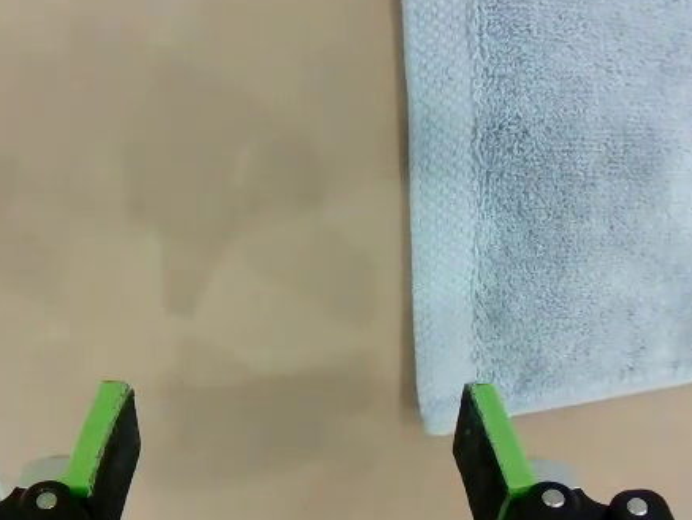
Q: I want to know how far the point at x=547, y=175 is from the camera.
A. 0.056 metres B. 0.160 metres C. 0.095 metres
A: B
Q: Depth estimate for the point at x=350, y=175, please.
A. 0.039 metres B. 0.157 metres C. 0.078 metres
A: B
Q: Depth of the point at x=319, y=64 from the viewer?
A. 0.146 metres B. 0.432 metres C. 0.251 metres
A: A
Q: What's the z-distance of the point at x=206, y=216 from the camera?
A. 0.085 metres B. 0.025 metres C. 0.046 metres D. 0.158 metres
A: D
Q: Report the depth value at the point at x=220, y=382.
A. 0.084 metres B. 0.058 metres C. 0.121 metres D. 0.176 metres
A: D
